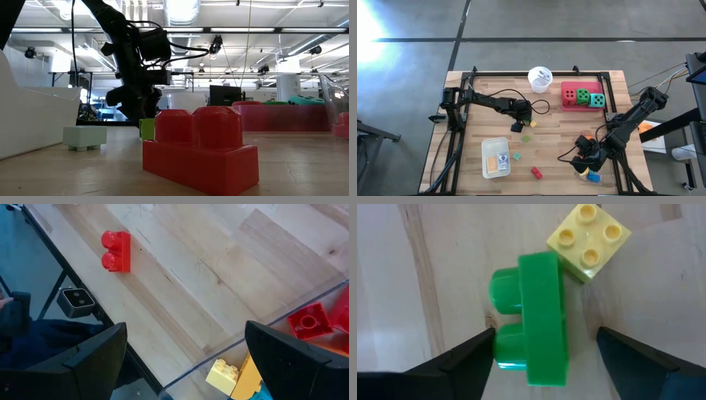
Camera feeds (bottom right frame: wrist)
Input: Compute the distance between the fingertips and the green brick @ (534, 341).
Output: Approximately 3.4 cm.
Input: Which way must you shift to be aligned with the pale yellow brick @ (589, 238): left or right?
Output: The answer is right.
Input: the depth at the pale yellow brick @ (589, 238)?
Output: It's roughly 8.6 cm from the lens.
